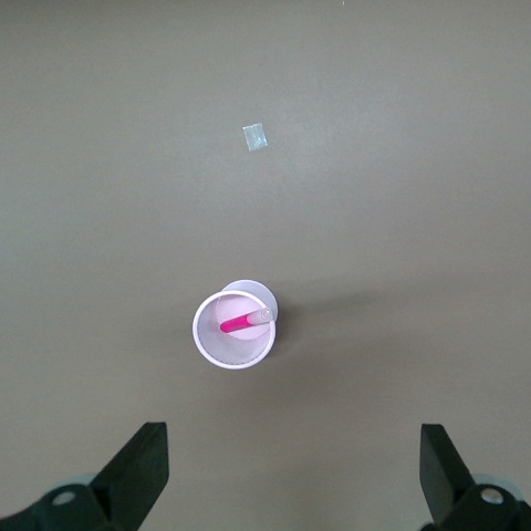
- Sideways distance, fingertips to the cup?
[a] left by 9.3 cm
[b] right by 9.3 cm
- a
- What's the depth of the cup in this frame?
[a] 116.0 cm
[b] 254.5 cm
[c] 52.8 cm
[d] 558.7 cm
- c
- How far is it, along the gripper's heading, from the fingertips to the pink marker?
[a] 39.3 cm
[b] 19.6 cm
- a
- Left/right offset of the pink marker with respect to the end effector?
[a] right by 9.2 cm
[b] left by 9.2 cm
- b
